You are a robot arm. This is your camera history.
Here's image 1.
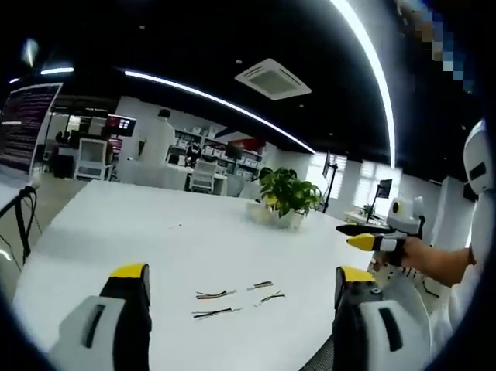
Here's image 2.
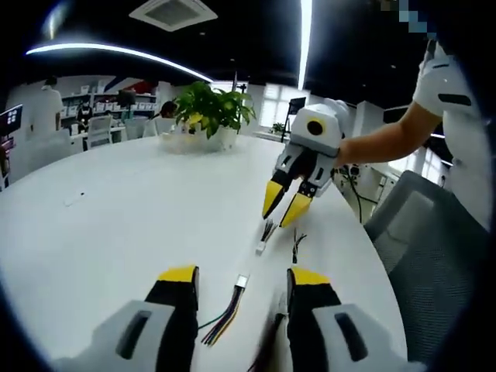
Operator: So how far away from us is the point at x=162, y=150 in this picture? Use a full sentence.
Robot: The z-distance from the camera to the point at x=162, y=150 is 0.657 meters.
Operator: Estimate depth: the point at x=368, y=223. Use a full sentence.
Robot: Measured from the camera, the point at x=368, y=223 is 0.296 meters away.
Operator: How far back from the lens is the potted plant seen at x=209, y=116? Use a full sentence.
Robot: The potted plant seen at x=209, y=116 sits 0.588 meters from the camera.
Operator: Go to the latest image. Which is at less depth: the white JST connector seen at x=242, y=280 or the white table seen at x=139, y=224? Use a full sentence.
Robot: Between the white JST connector seen at x=242, y=280 and the white table seen at x=139, y=224, the one more in the foreground is the white JST connector.
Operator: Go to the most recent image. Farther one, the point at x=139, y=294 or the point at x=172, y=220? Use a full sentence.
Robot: Ranking the point at x=139, y=294 and the point at x=172, y=220 by depth, the farther comes out as the point at x=172, y=220.
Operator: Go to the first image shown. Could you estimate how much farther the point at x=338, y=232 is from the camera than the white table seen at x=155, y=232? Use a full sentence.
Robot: Measured from the camera, the point at x=338, y=232 sits behind the white table seen at x=155, y=232 by 0.637 meters.
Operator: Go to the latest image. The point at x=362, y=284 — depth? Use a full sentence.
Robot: From where the picture was taken, the point at x=362, y=284 is about 0.150 meters away.
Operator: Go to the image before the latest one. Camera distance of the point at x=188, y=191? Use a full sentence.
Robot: Looking through the camera, the point at x=188, y=191 is about 3.055 meters away.
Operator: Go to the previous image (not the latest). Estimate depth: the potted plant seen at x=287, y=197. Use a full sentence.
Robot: The camera's distance to the potted plant seen at x=287, y=197 comes out to 0.849 meters.
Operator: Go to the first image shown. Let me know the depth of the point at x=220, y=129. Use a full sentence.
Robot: The camera's distance to the point at x=220, y=129 comes out to 5.757 meters.
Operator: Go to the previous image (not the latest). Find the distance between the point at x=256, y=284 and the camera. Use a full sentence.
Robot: From the look of it, the point at x=256, y=284 is 0.366 meters from the camera.
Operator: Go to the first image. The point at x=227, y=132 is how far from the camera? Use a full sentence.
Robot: The camera sees the point at x=227, y=132 at a depth of 5.820 meters.
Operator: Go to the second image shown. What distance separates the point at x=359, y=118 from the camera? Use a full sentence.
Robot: The point at x=359, y=118 appears at a camera distance of 3.794 meters.
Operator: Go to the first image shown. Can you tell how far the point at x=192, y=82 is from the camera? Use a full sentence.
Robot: Looking through the camera, the point at x=192, y=82 is about 3.040 meters away.
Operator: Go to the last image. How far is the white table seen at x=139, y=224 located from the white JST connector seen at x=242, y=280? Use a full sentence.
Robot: From the white table seen at x=139, y=224 to the white JST connector seen at x=242, y=280 it is 0.163 meters.
